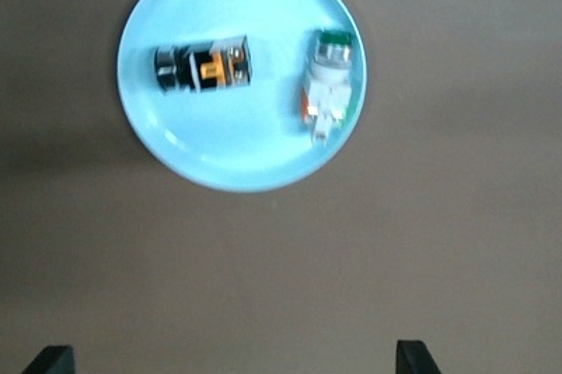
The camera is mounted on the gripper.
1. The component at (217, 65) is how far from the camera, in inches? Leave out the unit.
15
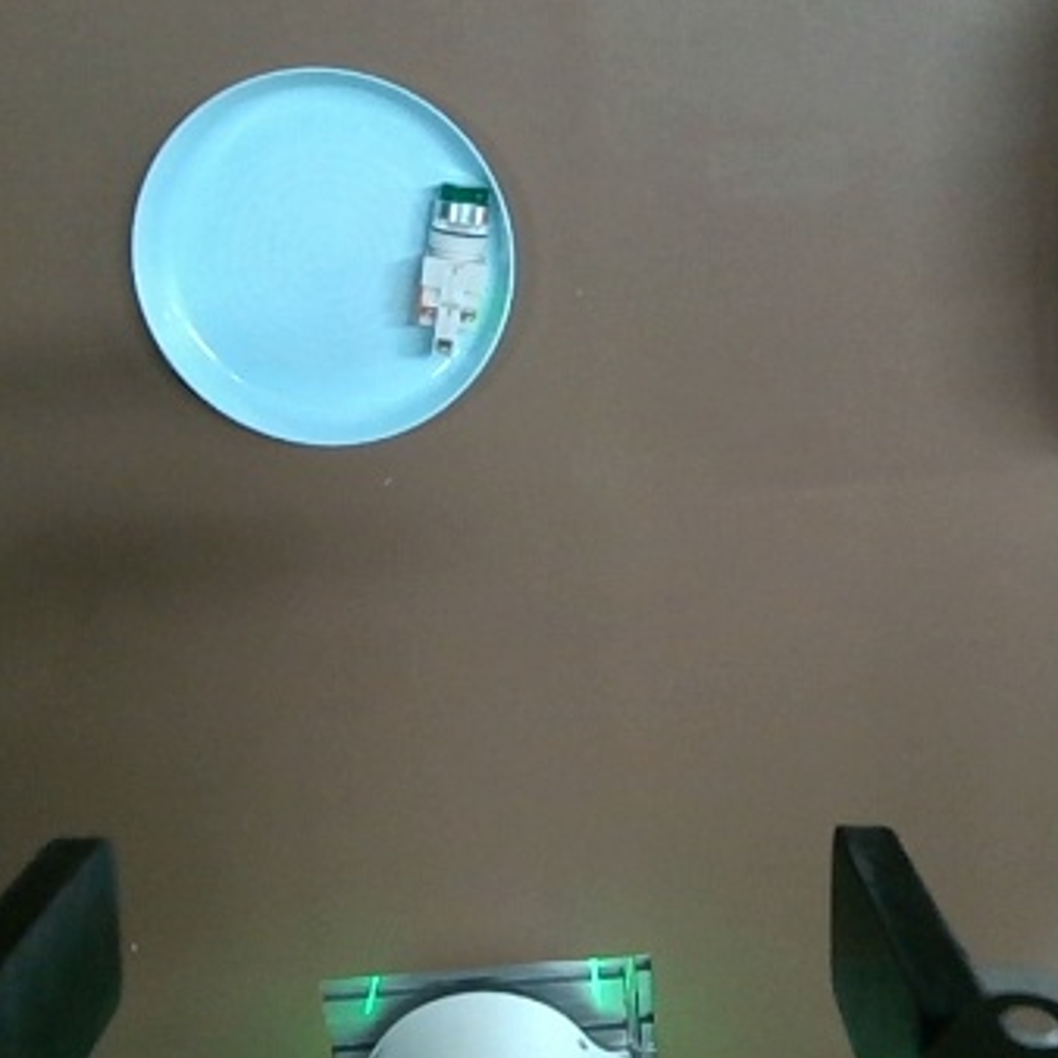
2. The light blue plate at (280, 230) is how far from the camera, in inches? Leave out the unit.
23
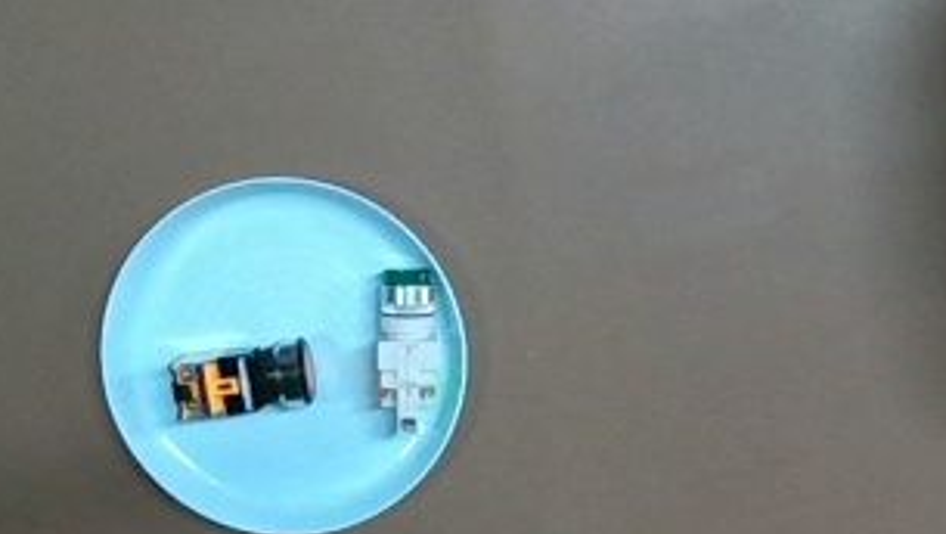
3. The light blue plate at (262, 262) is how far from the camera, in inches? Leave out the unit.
24
